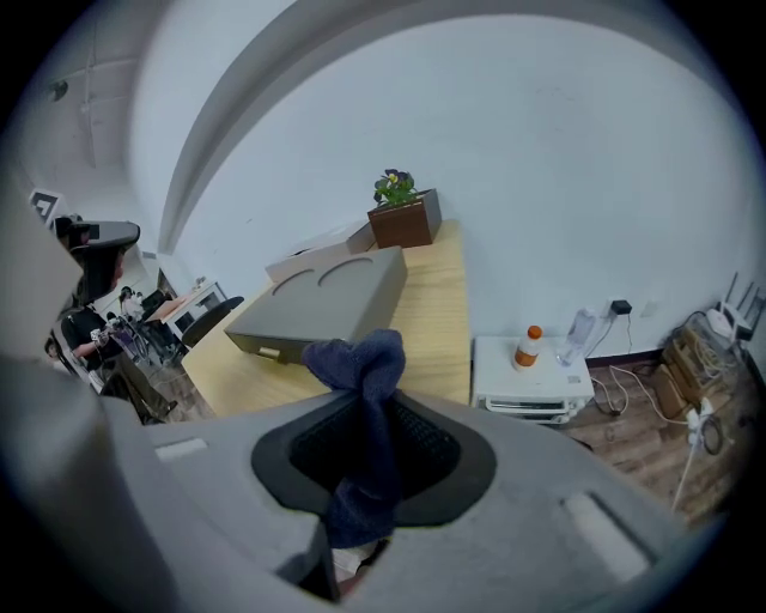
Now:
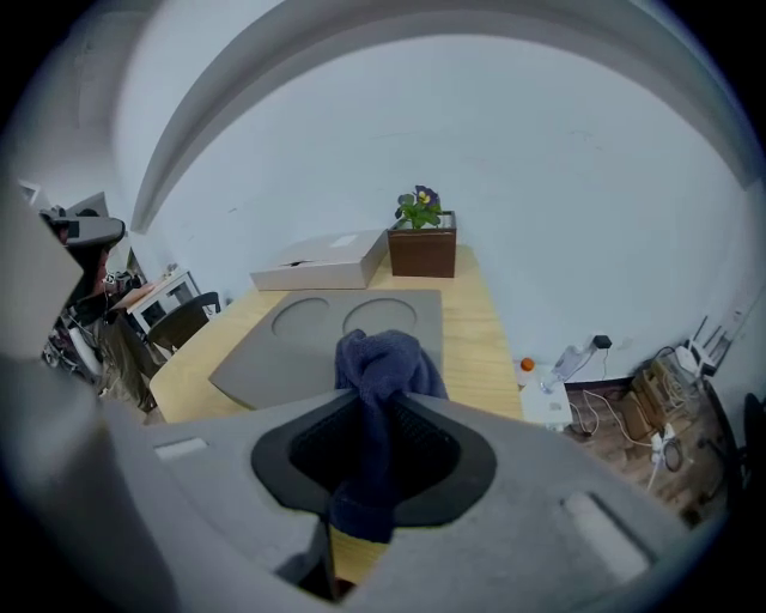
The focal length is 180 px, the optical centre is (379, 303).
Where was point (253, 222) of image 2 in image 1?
[266, 228]
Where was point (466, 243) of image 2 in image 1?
[453, 217]
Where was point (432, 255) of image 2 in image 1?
[409, 227]
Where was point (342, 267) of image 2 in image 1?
[333, 248]
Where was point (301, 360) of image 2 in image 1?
[285, 304]
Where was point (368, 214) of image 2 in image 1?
[360, 206]
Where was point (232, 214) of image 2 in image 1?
[248, 224]
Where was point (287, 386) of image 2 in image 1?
[273, 319]
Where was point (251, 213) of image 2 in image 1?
[264, 221]
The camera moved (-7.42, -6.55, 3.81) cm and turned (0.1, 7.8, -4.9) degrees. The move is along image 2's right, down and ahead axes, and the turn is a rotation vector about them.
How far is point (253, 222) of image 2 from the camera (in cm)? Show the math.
In image 1: (266, 228)
Lens distortion: too large to triangulate
Estimated depth ≈ 62.7 cm
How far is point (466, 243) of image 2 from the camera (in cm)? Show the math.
In image 1: (453, 217)
Lens distortion: too large to triangulate
Estimated depth ≈ 46.4 cm
